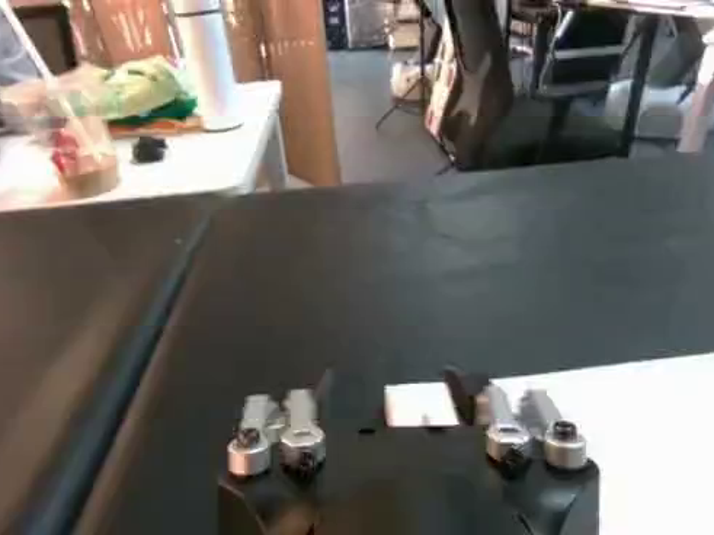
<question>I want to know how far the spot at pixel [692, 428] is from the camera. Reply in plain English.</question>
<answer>I'd estimate 0.229 m.</answer>
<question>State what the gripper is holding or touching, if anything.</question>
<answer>The gripper doesn't clearly appear to be holding anything, though a small white patch is visible between its fingers.</answer>
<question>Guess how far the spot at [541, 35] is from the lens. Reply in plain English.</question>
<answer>2.110 m, roughly.</answer>
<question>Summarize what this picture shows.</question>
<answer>A gripper with metal linkages is over a dark-covered surface with a white area at the right, while a cluttered white table, a dark office chair and other furniture stand in the background.</answer>
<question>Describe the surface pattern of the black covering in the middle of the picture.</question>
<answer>plain, with faint creases</answer>
